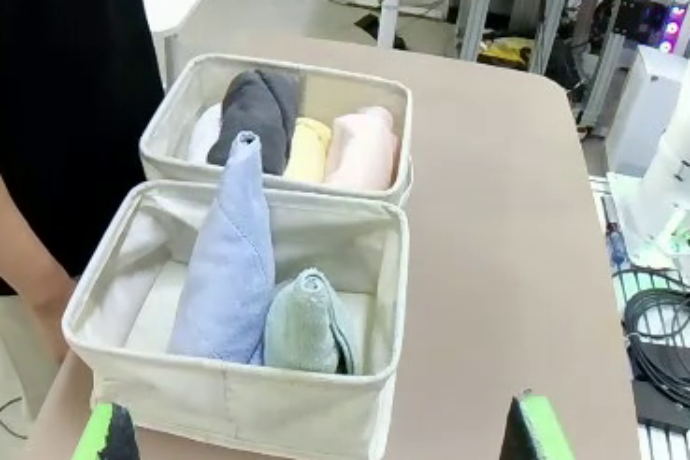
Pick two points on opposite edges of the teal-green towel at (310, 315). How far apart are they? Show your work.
Actual size ≈ 8.1 cm
Edge pixels: (310, 270), (310, 371)
Size in pixels = 371 - 270 = 101 px
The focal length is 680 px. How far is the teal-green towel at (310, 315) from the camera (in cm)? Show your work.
Depth = focal length · actual size / size in pixels = 680 · 8.1 / 101 = 54.5 cm
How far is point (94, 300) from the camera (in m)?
0.60
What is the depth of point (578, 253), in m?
0.82
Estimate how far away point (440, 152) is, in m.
0.95
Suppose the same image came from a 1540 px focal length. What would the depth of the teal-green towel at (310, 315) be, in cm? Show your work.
Depth = focal length · actual size / size in pixels = 1540 · 8.1 / 101 = 123.5 cm
